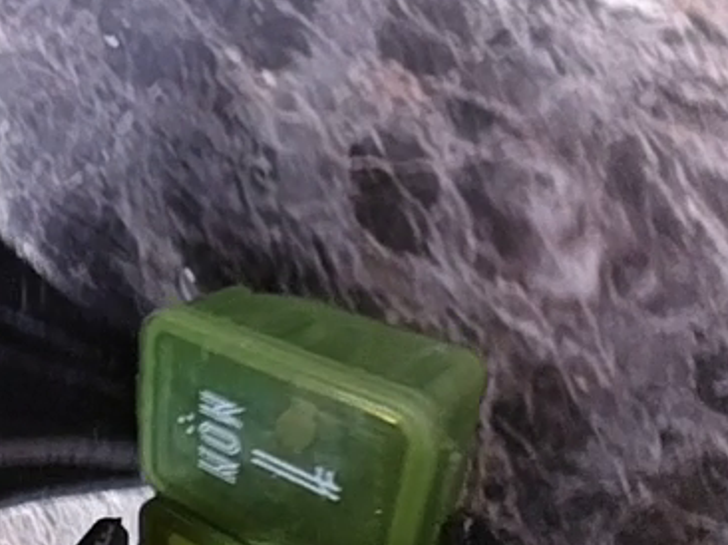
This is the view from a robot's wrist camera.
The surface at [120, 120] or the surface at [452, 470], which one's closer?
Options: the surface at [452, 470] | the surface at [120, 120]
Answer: the surface at [452, 470]
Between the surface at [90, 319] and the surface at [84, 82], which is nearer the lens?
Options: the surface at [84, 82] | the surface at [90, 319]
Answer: the surface at [90, 319]
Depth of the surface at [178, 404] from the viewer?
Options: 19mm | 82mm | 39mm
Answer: 82mm
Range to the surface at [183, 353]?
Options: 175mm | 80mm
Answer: 80mm
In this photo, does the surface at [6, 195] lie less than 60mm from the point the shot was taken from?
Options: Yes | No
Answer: No
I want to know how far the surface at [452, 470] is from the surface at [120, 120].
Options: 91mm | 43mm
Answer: 91mm
